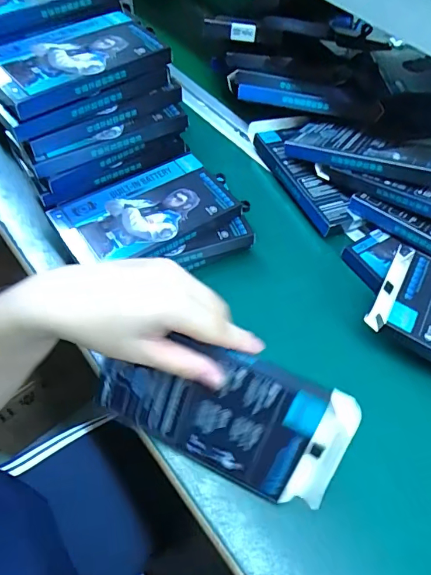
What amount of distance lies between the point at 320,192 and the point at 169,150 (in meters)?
0.18

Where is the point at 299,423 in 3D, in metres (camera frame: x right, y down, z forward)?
(0.057, 0.092, 0.298)

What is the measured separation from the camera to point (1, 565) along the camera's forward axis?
10.36 inches

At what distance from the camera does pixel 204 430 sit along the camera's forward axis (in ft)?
1.08

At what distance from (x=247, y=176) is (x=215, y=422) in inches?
13.54

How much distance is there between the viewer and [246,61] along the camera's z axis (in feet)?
1.80

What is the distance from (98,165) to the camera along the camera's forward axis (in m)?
0.45

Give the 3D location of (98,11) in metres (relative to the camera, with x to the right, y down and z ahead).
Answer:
(-0.126, -0.297, 0.477)

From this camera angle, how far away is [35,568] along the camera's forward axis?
286 millimetres

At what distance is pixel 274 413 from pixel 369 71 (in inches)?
17.23

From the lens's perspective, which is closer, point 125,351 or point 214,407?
point 125,351

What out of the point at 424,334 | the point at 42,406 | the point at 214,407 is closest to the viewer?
the point at 214,407

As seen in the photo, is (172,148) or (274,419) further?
(172,148)

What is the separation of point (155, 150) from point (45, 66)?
0.426ft

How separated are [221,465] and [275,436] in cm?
5.3

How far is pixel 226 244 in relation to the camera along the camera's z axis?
44.1 centimetres

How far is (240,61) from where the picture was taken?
0.55m

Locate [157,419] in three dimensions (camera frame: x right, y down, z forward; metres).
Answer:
(-0.045, 0.102, 0.342)

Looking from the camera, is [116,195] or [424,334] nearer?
[424,334]

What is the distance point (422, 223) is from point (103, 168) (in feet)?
1.09

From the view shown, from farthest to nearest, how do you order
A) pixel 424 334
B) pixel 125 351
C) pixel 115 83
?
pixel 115 83
pixel 424 334
pixel 125 351

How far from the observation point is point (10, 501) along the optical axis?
0.974ft

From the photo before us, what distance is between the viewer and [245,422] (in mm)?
314
